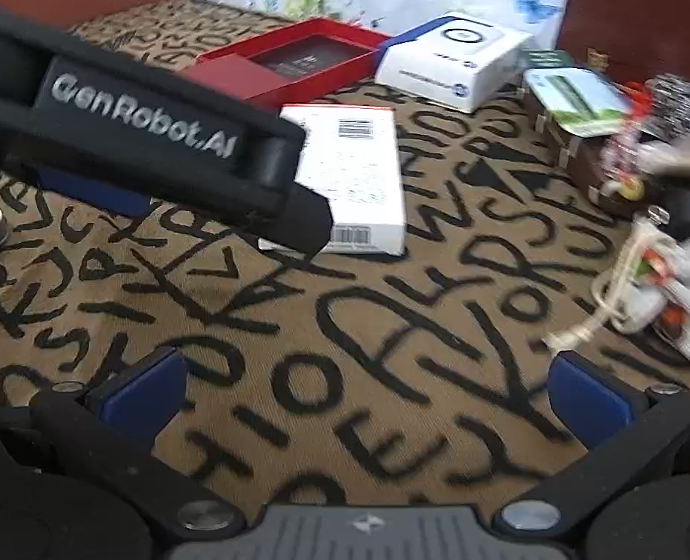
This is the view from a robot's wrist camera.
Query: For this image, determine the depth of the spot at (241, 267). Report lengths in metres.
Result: Roughly 0.24 m
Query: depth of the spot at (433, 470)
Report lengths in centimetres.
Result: Roughly 17 cm
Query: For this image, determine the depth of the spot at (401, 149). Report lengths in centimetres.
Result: Roughly 32 cm
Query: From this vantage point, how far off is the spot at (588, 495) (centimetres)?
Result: Roughly 6 cm
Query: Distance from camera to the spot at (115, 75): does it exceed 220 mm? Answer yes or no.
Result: No
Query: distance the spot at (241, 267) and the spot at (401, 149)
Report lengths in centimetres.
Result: Roughly 13 cm
